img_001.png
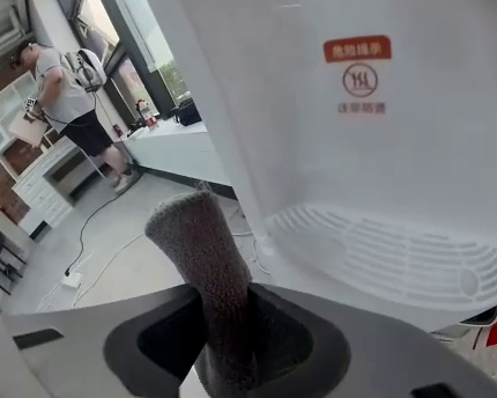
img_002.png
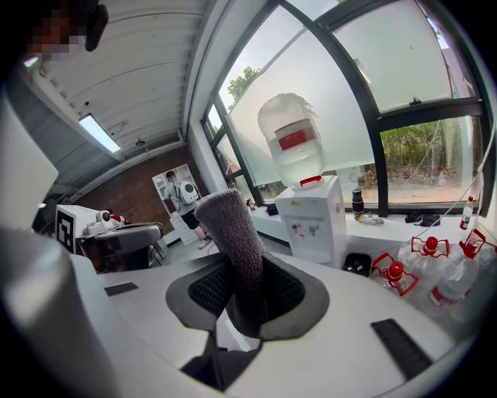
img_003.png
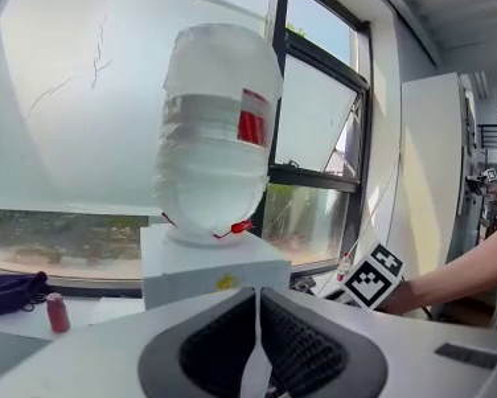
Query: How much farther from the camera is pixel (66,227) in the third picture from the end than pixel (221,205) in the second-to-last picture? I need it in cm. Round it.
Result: 124
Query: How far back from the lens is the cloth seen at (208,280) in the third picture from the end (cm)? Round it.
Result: 9
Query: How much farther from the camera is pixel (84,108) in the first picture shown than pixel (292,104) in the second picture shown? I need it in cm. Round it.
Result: 56
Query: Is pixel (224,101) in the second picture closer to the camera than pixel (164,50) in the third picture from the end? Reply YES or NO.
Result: NO.
